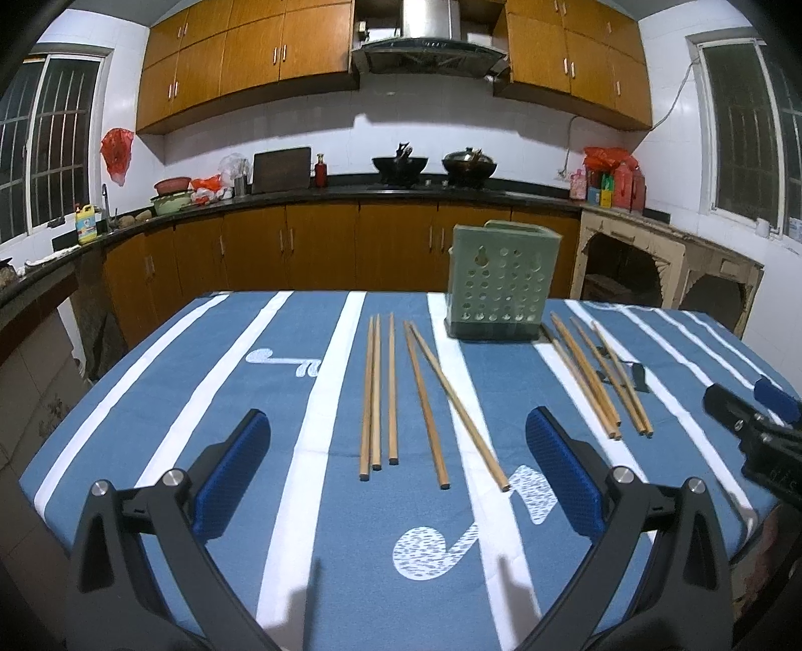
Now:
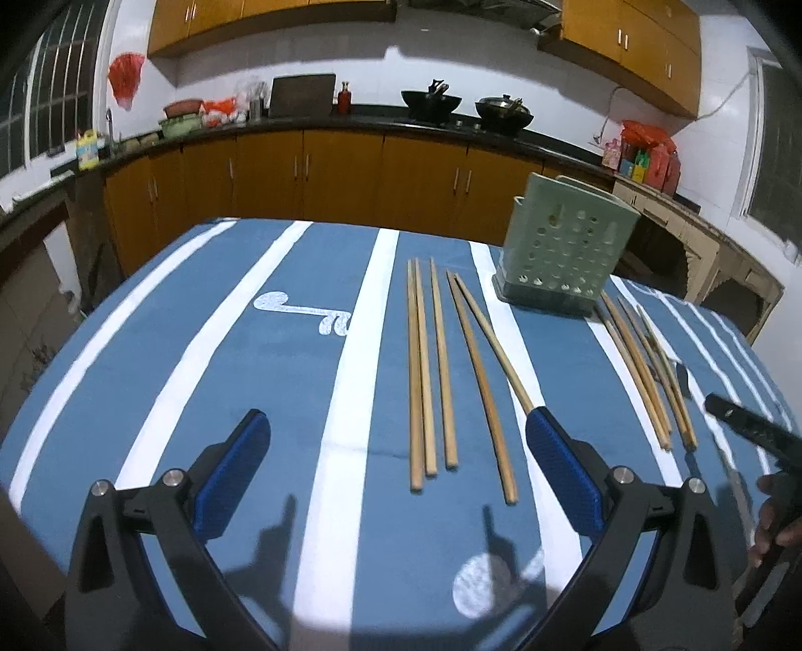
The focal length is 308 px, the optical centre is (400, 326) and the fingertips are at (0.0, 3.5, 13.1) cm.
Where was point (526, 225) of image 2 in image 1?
[457, 270]
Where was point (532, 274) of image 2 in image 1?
[472, 311]
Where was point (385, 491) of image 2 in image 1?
[340, 480]
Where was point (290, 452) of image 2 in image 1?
[271, 457]
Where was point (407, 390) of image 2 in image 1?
[361, 412]
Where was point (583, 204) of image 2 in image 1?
[504, 242]
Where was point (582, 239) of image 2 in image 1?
[510, 272]
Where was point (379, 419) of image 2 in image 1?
[338, 433]
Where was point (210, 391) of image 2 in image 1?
[210, 425]
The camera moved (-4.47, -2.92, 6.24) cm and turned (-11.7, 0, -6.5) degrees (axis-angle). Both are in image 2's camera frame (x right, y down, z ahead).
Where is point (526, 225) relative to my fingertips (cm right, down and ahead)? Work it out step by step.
In image 1: (457, 270)
Lens distortion: too large to triangulate
Estimated depth ≈ 26.9 cm
Right of the camera ≈ 12.2 cm
Down from the camera ≈ -9.8 cm
From the fingertips = (right, down, depth) - fingertips = (12.2, -9.8, 26.9) - (0.0, 3.5, 13.1) = (12.2, -13.3, 13.8) cm
Between the fingers? no
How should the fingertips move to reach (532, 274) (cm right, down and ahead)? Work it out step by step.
In image 1: (472, 311)
Lens distortion: too large to triangulate
Estimated depth ≈ 30.1 cm
Right of the camera ≈ 14.0 cm
Down from the camera ≈ -5.6 cm
From the fingertips = (right, down, depth) - fingertips = (14.0, -5.6, 30.1) - (0.0, 3.5, 13.1) = (14.0, -9.1, 17.0) cm
Between the fingers? no
